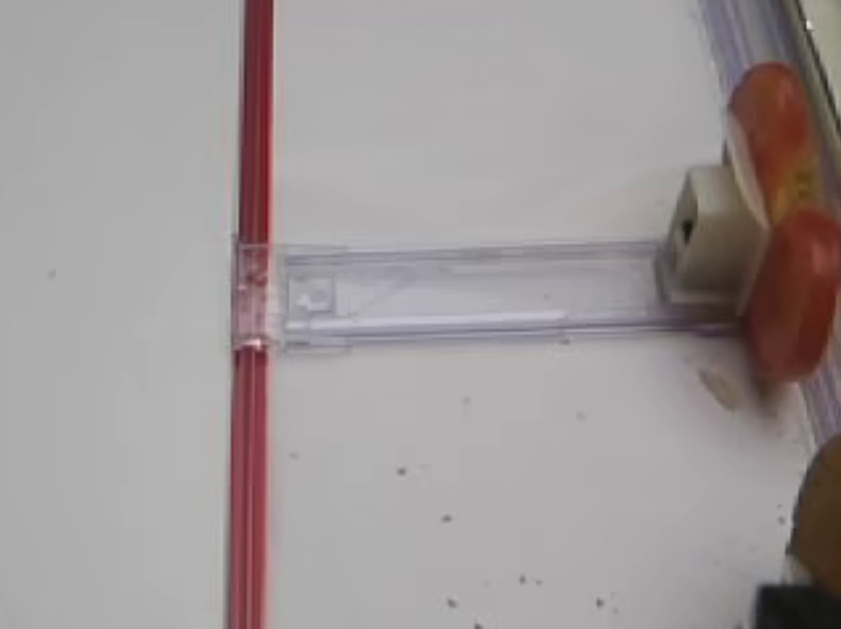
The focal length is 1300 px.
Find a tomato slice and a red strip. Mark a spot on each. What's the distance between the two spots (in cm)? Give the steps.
Tomato slice: at (794, 298), depth ≈ 34.0 cm
Red strip: at (245, 622), depth ≈ 35.0 cm
Gap across the image ≈ 16.7 cm
Depth gap = 35.0 - 34.0 = 1.0 cm
Straight-line distance = √(gap across the image² + depth gap²) = √(16.7² + 1.0²) = 16.7 cm
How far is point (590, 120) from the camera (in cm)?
44.3
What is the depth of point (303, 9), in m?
0.48
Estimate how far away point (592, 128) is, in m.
0.44
